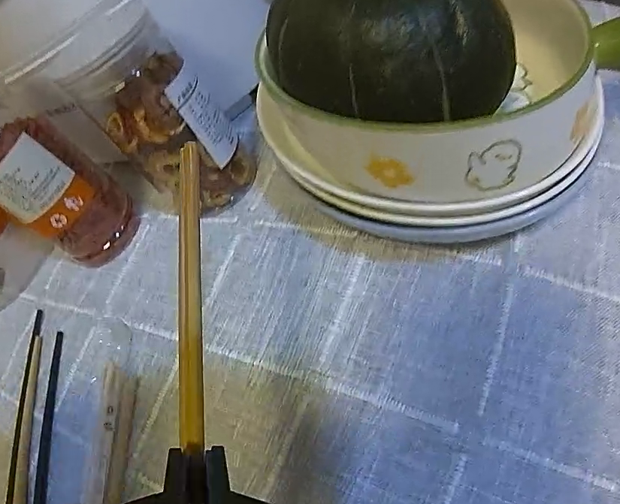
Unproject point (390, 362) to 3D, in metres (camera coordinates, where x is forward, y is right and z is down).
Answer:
(0.184, 0.034, 0.043)

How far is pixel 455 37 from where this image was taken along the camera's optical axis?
0.141 m

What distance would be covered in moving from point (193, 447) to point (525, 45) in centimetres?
18.6

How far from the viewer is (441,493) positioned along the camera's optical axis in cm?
14.9

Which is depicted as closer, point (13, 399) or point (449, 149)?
point (449, 149)

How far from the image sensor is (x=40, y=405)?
0.232 metres

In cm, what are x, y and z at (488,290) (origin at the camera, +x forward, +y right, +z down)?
(18.6, 7.6, 1.3)

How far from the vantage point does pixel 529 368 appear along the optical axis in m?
0.164

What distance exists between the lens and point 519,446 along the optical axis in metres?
0.149

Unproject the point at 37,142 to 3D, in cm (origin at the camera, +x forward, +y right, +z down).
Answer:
(21.0, -13.8, -6.5)

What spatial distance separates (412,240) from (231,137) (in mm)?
115

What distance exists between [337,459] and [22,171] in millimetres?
208

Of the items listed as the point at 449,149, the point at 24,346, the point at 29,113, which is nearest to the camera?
the point at 449,149

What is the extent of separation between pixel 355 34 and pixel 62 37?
0.155 meters

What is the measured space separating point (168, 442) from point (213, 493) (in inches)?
4.70

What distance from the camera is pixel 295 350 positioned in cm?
20.0

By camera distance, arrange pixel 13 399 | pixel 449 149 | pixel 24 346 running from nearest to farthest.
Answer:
pixel 449 149
pixel 13 399
pixel 24 346

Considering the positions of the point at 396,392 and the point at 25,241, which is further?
the point at 25,241

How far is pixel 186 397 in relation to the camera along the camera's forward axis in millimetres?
122

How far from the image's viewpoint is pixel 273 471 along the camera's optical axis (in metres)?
0.172

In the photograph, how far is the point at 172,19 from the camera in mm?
221

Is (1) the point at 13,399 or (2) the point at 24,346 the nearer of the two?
(1) the point at 13,399

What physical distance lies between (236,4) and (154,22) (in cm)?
7.1
